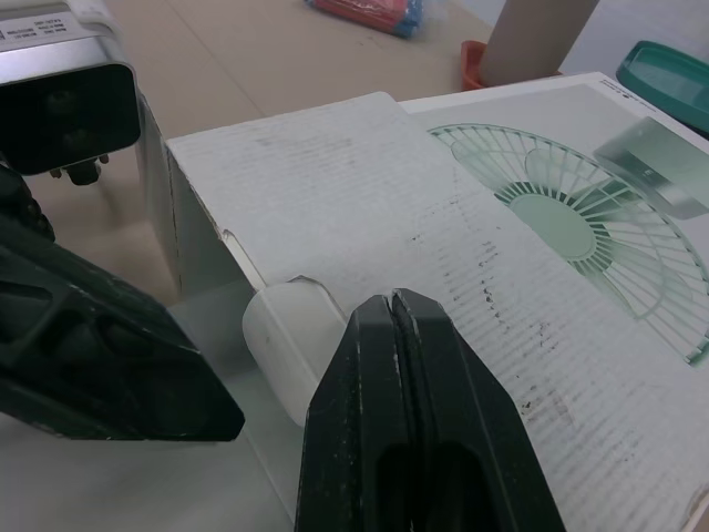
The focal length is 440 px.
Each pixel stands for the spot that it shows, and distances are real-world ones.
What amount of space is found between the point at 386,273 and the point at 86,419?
70mm

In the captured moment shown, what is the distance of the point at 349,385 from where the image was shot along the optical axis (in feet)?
0.225

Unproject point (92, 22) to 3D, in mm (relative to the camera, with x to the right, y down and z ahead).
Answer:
(-72, -68, 119)

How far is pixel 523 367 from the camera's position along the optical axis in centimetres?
10.0

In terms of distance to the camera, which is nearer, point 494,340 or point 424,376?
point 424,376

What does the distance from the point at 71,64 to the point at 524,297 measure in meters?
0.132

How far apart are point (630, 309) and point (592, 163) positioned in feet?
0.246

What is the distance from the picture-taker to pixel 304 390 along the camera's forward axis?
0.293 feet

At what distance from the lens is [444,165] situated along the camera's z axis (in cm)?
14.7

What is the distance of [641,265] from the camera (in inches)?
5.29

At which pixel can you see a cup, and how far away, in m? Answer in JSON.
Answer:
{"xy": [532, 38], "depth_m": 0.349}

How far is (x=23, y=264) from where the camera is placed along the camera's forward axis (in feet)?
0.235

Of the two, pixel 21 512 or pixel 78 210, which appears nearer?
pixel 21 512

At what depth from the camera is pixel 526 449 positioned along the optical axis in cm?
6.0

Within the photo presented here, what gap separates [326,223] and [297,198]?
0.45 inches

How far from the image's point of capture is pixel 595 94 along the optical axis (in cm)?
22.2

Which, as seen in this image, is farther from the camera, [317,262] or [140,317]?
[317,262]

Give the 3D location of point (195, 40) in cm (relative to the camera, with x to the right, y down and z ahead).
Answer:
(-12.3, -17.6, 33.2)

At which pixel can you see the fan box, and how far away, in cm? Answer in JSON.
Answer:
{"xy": [465, 233], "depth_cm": 12.7}
